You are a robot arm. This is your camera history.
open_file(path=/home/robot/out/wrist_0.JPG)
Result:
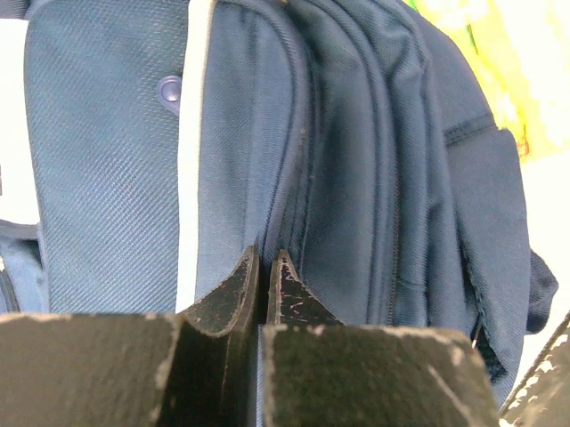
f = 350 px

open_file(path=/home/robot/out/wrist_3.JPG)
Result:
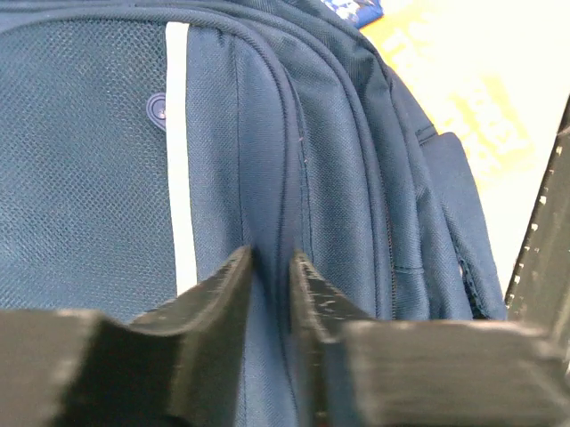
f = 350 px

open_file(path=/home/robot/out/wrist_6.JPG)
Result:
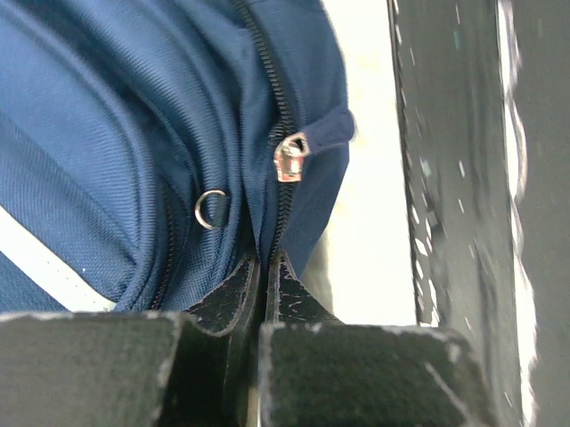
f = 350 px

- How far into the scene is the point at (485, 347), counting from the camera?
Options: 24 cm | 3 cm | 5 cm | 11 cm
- 24 cm
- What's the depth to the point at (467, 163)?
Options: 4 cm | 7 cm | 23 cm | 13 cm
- 23 cm
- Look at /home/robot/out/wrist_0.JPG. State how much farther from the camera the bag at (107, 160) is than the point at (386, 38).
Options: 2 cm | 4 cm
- 2 cm
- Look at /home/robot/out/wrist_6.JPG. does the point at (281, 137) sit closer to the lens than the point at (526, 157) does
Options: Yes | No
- Yes
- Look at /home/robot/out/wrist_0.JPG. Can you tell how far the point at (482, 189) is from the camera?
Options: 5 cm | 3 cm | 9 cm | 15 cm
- 15 cm
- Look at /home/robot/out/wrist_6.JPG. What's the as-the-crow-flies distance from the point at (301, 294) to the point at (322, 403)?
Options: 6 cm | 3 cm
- 6 cm
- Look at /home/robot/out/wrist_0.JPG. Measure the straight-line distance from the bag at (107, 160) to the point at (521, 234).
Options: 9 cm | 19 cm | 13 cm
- 19 cm
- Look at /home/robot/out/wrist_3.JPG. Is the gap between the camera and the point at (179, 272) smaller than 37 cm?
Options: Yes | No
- Yes
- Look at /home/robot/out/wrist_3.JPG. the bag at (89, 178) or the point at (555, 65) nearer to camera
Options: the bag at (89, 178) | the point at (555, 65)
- the bag at (89, 178)
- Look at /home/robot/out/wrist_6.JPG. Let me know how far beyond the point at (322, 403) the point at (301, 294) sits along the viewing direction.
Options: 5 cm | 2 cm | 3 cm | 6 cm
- 6 cm
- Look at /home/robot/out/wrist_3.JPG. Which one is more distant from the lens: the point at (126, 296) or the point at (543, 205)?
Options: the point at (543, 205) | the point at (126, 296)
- the point at (543, 205)
